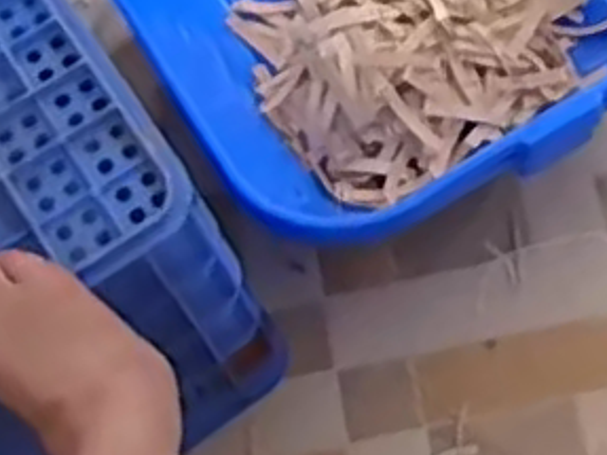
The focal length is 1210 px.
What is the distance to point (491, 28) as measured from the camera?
1.19 m

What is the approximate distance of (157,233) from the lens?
83.3 centimetres

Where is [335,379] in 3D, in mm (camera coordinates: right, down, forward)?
(32, 140, 1146)

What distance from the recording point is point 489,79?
1176mm

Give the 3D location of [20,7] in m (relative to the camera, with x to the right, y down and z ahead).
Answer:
(-0.213, -0.168, 0.933)

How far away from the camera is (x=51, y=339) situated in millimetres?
789

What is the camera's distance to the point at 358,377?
44.88 inches

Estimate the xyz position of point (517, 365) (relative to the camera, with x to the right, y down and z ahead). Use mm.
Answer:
(198, 126, 1122)

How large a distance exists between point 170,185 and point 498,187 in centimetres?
44.8

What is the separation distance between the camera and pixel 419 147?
1159 millimetres

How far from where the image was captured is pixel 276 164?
1.18 meters

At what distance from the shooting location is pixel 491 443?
3.587ft

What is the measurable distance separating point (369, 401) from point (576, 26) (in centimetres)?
43.7

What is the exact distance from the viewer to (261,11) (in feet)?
4.22
